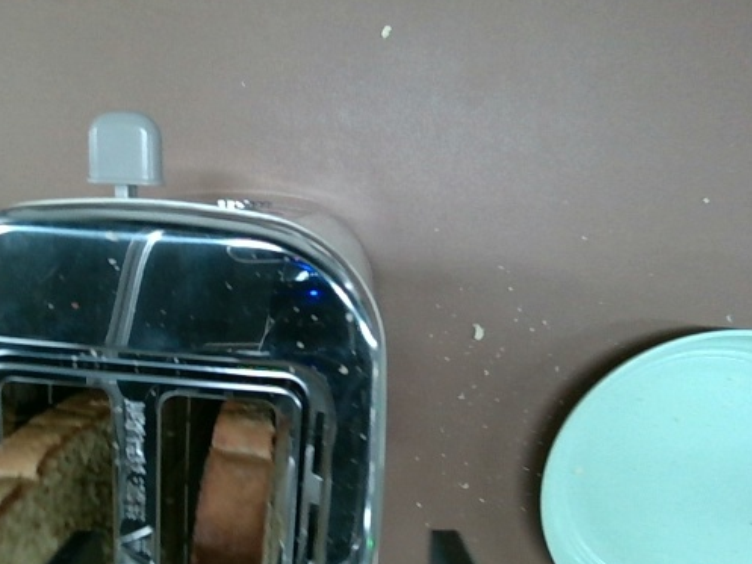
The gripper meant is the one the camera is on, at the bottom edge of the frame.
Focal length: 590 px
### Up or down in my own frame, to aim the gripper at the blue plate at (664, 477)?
Down.

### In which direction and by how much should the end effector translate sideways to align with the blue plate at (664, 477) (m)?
0.229 m to the right.

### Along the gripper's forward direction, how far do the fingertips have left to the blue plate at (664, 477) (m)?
About 0.186 m.

